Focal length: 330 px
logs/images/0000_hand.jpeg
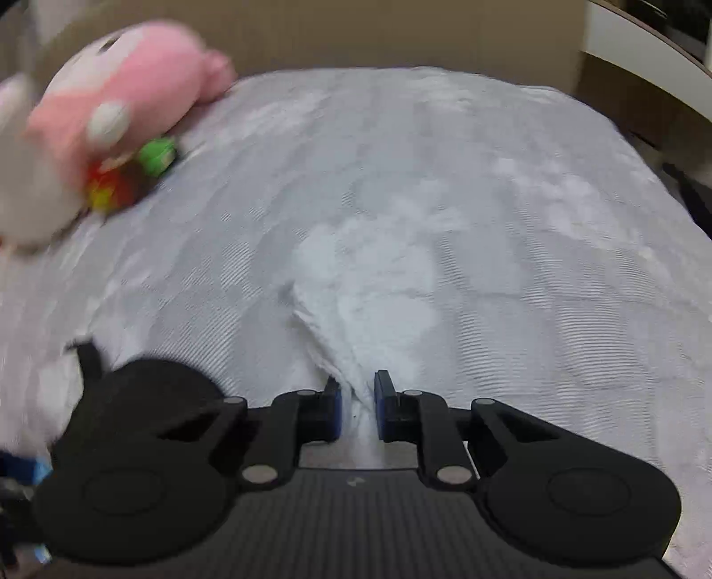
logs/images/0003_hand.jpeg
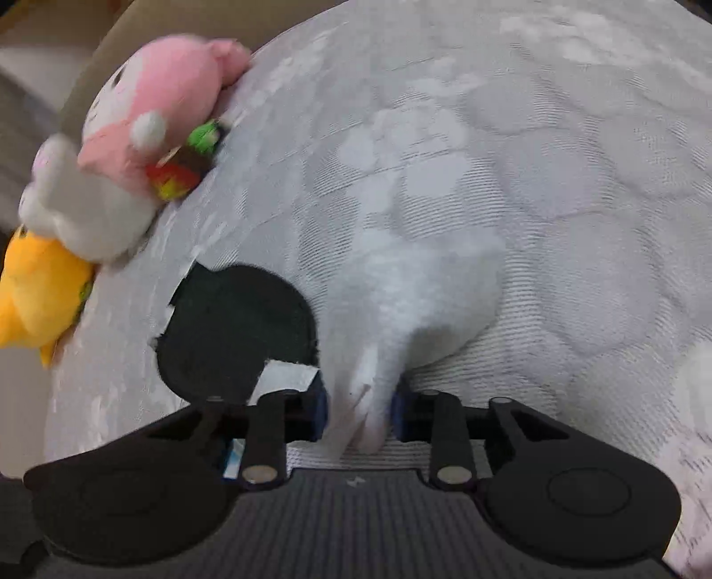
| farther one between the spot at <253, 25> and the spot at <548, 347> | the spot at <253, 25> |
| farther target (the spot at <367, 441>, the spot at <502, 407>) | the spot at <367, 441> |
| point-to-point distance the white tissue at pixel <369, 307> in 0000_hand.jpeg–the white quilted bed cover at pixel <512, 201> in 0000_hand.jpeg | 17.8 centimeters |
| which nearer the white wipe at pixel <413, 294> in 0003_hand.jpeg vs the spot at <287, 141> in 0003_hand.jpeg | the white wipe at pixel <413, 294> in 0003_hand.jpeg |
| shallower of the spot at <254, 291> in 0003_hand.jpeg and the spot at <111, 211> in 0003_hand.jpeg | the spot at <254, 291> in 0003_hand.jpeg |
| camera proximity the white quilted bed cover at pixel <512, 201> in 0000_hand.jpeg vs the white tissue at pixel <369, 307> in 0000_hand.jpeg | the white tissue |
